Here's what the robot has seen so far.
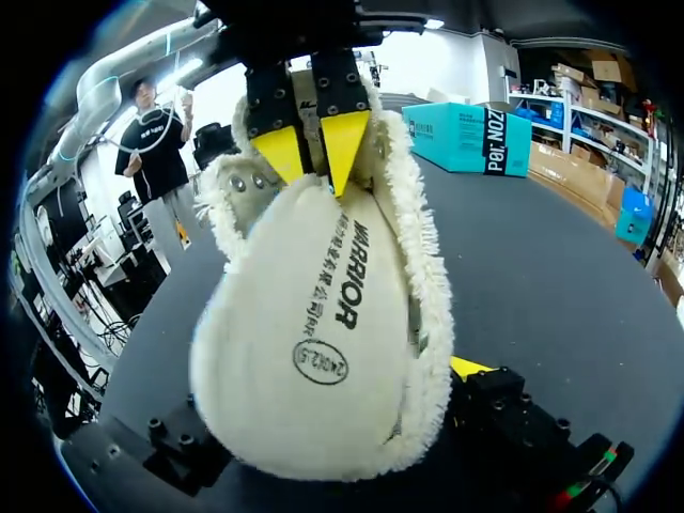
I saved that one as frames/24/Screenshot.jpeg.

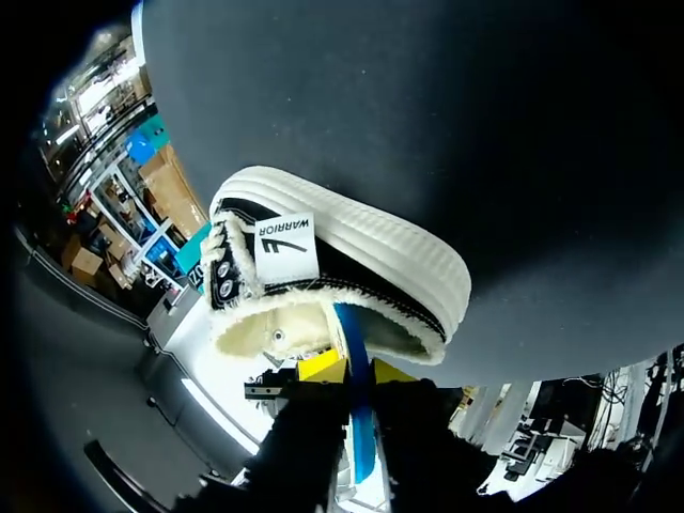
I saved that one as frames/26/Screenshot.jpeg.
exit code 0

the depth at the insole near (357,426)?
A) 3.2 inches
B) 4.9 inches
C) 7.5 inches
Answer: A) 3.2 inches
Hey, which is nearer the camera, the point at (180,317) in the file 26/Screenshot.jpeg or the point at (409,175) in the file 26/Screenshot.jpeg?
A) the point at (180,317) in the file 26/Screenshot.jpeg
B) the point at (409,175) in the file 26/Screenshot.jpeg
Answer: B) the point at (409,175) in the file 26/Screenshot.jpeg
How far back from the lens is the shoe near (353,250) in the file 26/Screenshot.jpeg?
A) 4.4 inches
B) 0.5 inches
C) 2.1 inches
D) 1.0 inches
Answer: A) 4.4 inches
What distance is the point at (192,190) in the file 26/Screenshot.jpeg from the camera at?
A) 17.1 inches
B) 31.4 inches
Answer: A) 17.1 inches
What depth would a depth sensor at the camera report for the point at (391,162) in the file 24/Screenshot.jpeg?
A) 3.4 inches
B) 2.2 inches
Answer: A) 3.4 inches
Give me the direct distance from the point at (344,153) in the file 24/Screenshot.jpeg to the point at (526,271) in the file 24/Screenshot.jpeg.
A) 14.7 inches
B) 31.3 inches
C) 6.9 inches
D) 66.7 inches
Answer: C) 6.9 inches
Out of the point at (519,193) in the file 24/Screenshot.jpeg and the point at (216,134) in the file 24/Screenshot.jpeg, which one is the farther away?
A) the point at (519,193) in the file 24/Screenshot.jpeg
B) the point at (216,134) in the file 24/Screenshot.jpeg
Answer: B) the point at (216,134) in the file 24/Screenshot.jpeg
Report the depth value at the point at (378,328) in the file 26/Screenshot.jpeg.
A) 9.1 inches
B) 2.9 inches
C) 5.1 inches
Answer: C) 5.1 inches
